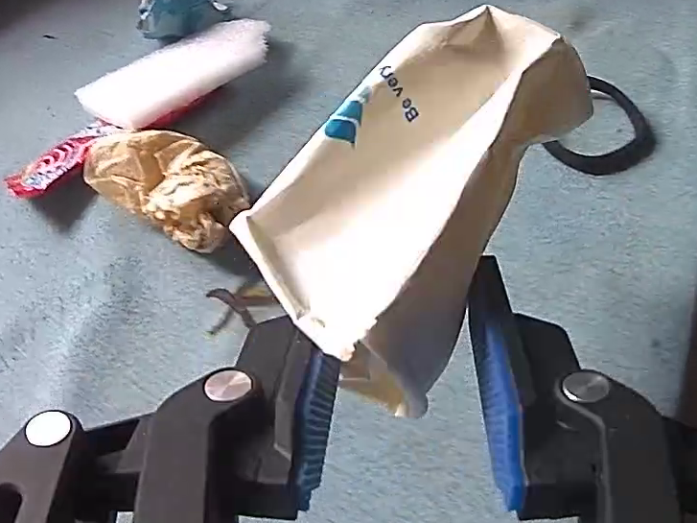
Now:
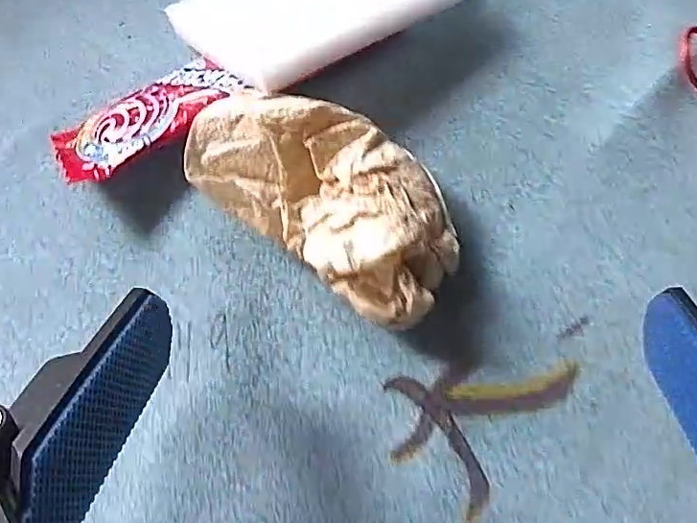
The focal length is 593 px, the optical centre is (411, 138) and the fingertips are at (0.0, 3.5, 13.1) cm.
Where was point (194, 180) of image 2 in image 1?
[91, 184]
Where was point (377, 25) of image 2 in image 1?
[205, 82]
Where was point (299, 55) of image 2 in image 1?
[154, 104]
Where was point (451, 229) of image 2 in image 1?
[245, 198]
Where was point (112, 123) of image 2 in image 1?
[43, 164]
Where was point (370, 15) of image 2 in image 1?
[200, 76]
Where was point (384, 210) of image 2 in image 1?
[194, 181]
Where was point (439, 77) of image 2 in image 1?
[254, 114]
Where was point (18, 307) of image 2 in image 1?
out of view
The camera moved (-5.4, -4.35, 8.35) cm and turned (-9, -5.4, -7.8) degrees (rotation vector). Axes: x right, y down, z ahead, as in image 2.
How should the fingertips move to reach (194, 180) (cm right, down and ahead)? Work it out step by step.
In image 1: (91, 184)
Lens distortion: large, but it has little effect on this depth
Without the rotation = (91, 184) rotated by (9, 5.4, 7.8) degrees = (161, 52)
Parallax in y = 52 - 180 = -128 px
Pixels from centre = 52 - 138 = -86 px
Depth = (focal length × move down - pixels from centre × move ahead) / parallax = (593 × (-4.35) - (-86) × 8.35) / (-128) = (-2579.55 - (-718.1)) / (-128) = -1861.45 / (-128) = 14.5 cm
Right of the camera ≈ -5.6 cm
Down from the camera ≈ 1.1 cm
From the fingertips = (right, down, depth) - fingertips = (-5.6, 1.1, 14.5) - (0.0, 3.5, 13.1) = (-5.6, -2.4, 1.4) cm
Is that point where the fingertips would close? no
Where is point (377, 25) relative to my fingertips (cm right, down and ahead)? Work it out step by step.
In image 1: (205, 82)
Lens distortion: too large to triangulate
Depth by eye ≈ 18.9 cm
Right of the camera = (x - centre x) × depth / focal length = (377 - 411) × 18.9 / 593 = -1.1 cm
Down from the camera = (y - centre y) × depth / focal length = (25 - 138) × 18.9 / 593 = -3.6 cm
From the fingertips = (right, down, depth) - fingertips = (-1.1, -3.6, 18.9) - (0.0, 3.5, 13.1) = (-1.1, -7.1, 5.8) cm
Is that point where the fingertips would close? no
